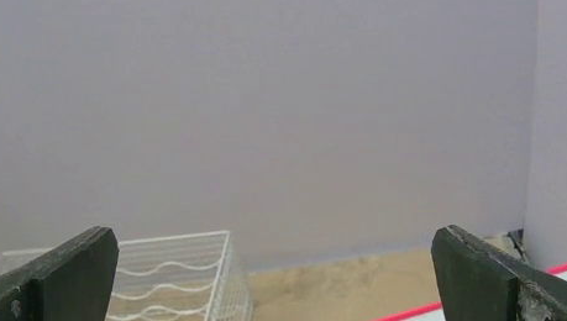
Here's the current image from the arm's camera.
From the camera's point of view, is pixel (429,217) or pixel (529,16) farther away?
Pixel (429,217)
Length of the straight line joining pixel (540,298) and pixel (155,141)?
Roughly 28.4 inches
How far do you reckon pixel (111,199) is from pixel (267,27)?
Roughly 14.3 inches
quick check: pixel (111,199) or pixel (267,27) closer to cam?
Pixel (267,27)
